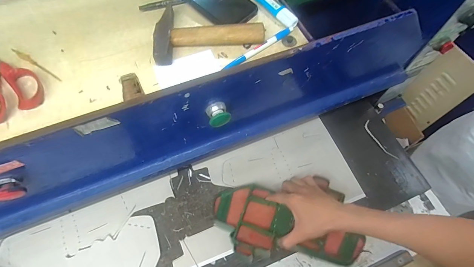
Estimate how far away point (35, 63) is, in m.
0.383
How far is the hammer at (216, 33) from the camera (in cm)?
40.4
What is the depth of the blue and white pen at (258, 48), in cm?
39.8
